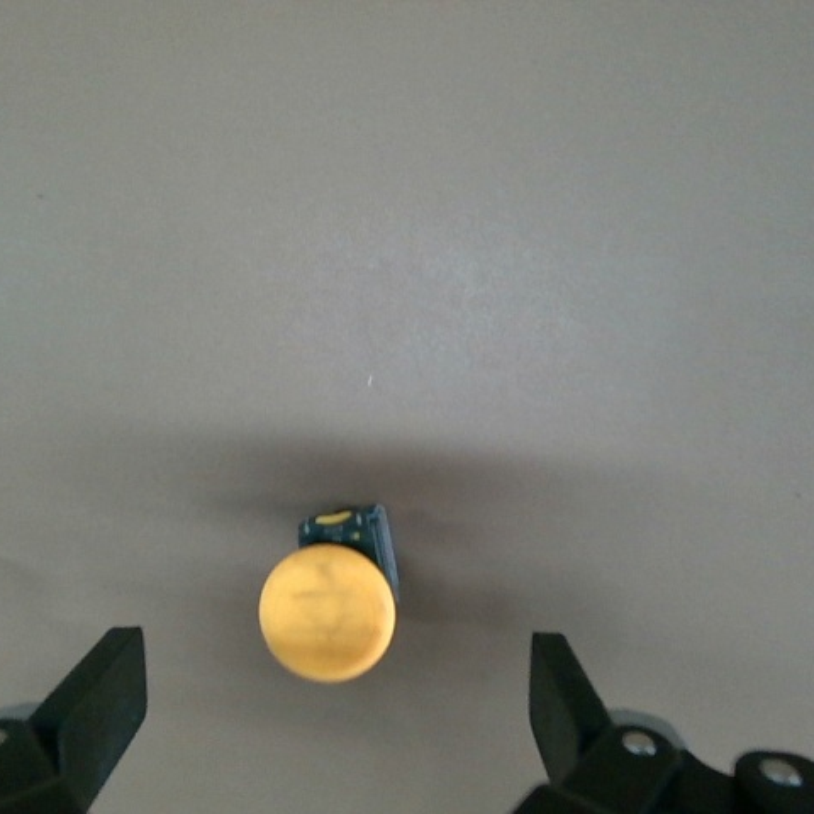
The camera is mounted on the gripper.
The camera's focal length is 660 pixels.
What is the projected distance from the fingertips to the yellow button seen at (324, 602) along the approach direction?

0.8in.

